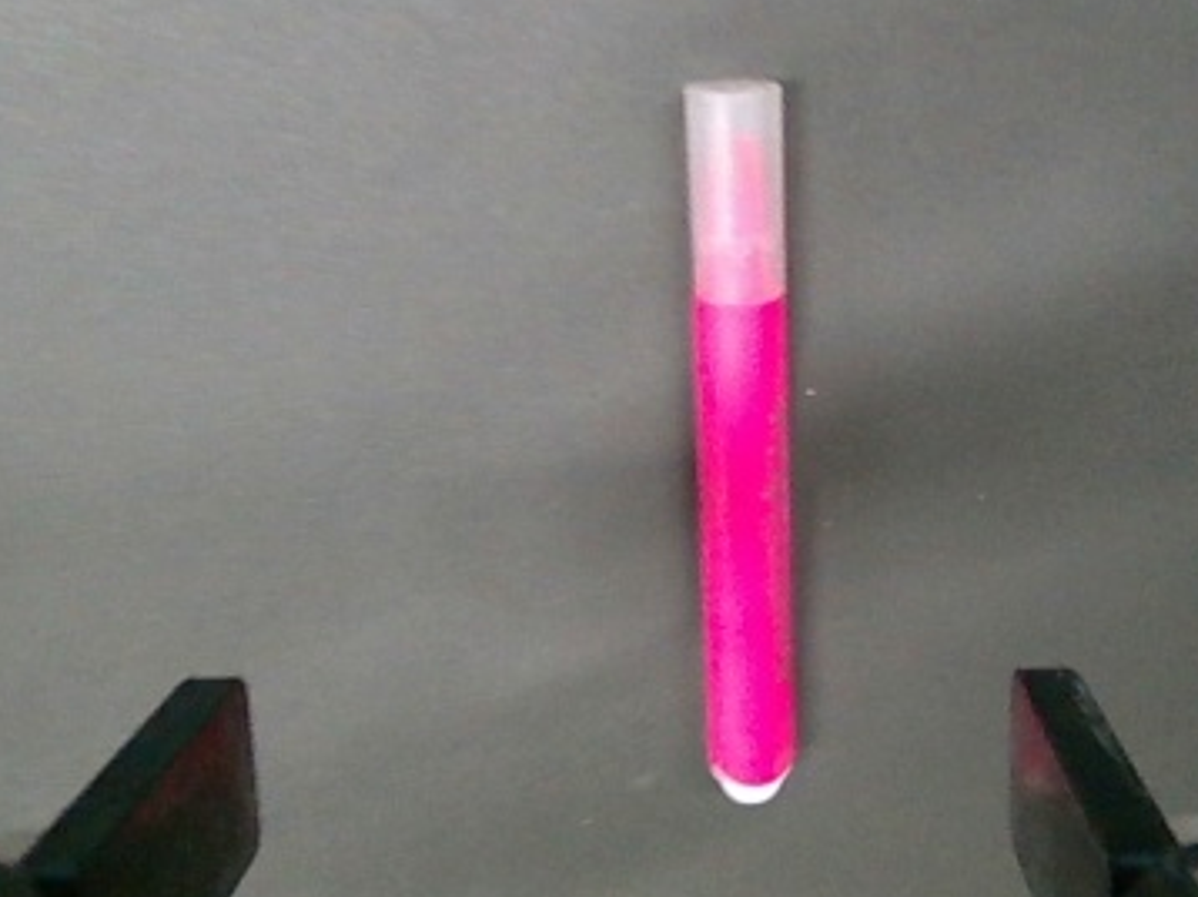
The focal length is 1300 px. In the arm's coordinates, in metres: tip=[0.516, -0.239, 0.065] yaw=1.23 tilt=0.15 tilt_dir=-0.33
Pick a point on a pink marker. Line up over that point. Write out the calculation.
Pink marker: at (744, 523)
Going straight down, the gripper lands at: (662, 510)
Error right in the picture ≈ 0.015 m
Error up in the picture ≈ 0.002 m
Picture right, in the arm's axes = (cos(yaw), sin(yaw)) = (cos(1.23), sin(1.23)) = (0.334, 0.942)
Picture up, in the arm's axes = (-sin(yaw), cos(yaw)) = (-0.942, 0.334)
Move = error right · picture right + error up · picture up = 0.015 · (0.334, 0.942) + 0.002 · (-0.942, 0.334) = (0.003, 0.015) m
Target = tip + move = (0.516, -0.239) + (0.003, 0.015) = (0.519, -0.224) m
Distance to move = √(0.003² + 0.015²) = 0.015 m
Lined up to begin with (within 0.02 m)? 0.015 < 0.02, so yes
